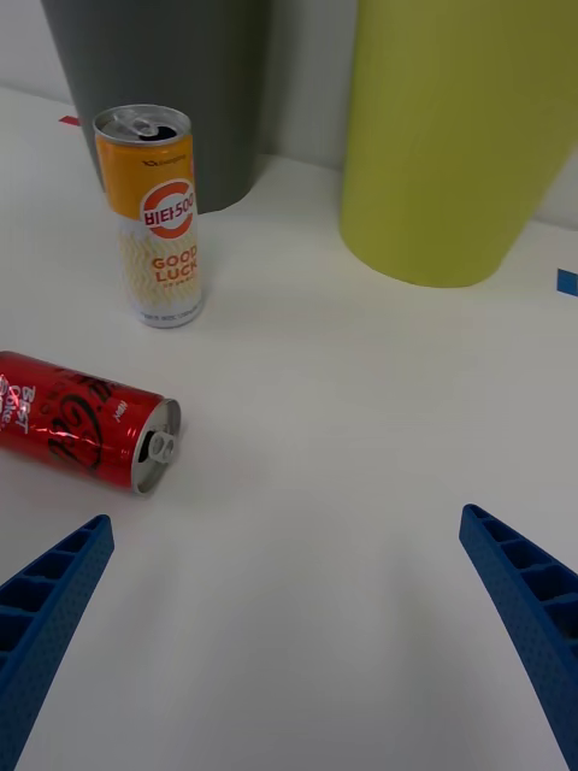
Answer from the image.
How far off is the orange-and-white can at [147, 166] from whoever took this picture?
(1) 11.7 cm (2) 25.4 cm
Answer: (2)
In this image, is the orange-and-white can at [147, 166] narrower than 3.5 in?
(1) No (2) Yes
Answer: (2)
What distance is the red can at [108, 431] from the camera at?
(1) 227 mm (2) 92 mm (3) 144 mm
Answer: (1)
